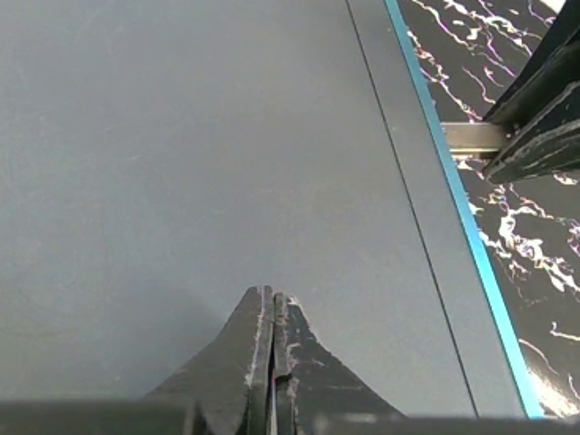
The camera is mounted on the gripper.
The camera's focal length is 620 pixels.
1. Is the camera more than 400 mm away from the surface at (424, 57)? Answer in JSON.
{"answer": true}
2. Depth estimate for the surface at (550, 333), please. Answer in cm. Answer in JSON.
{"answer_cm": 54.7}
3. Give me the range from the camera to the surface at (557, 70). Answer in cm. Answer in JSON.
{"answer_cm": 22.9}
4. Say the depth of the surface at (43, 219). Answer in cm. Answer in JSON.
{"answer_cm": 19.9}
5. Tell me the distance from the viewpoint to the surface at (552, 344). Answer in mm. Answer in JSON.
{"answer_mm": 543}
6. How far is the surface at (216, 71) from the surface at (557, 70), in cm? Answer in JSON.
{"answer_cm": 12.6}
